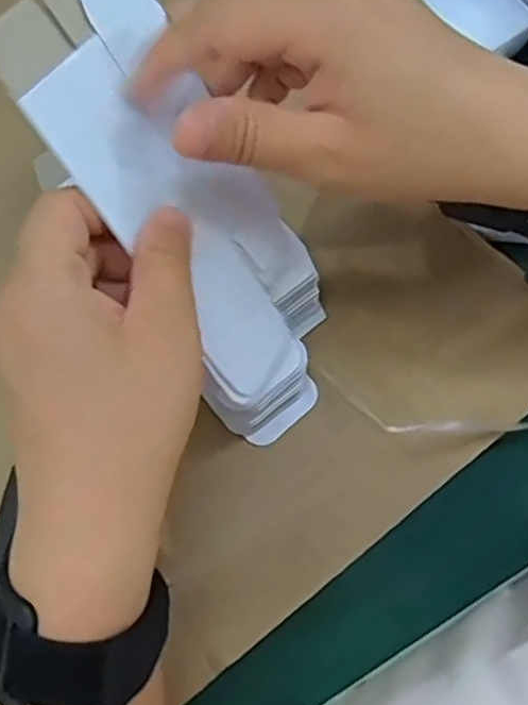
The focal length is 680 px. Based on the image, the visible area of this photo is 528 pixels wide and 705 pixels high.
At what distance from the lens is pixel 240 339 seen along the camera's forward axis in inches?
10.25

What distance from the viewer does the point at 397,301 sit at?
332mm

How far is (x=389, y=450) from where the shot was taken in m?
0.32

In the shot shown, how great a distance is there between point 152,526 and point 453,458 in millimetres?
167

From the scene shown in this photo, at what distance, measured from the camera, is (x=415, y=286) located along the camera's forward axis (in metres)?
0.33

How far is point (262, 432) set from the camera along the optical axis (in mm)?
310

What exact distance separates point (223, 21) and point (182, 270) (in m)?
0.07

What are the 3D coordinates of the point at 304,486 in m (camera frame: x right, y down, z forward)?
(0.017, 0.061, 0.316)

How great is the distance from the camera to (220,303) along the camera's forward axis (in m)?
0.25

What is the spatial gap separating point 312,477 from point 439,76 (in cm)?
18.4

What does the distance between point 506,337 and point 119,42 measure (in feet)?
0.71

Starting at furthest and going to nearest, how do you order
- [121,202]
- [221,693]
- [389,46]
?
[221,693] → [121,202] → [389,46]

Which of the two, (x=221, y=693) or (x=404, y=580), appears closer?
(x=221, y=693)

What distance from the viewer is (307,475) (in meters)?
0.32

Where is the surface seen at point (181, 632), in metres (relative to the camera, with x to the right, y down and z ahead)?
(-0.035, 0.116, 0.282)

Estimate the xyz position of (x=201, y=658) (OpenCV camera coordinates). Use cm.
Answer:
(-2.6, 12.5, 28.0)

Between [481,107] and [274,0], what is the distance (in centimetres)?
6.7

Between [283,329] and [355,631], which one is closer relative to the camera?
[283,329]

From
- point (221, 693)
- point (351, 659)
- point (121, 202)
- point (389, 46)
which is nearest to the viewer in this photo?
point (389, 46)

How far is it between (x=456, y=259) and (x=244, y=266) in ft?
0.39

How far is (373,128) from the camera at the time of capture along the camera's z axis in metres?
0.20

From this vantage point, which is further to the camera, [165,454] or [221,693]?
[221,693]

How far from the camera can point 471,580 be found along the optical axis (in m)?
0.33
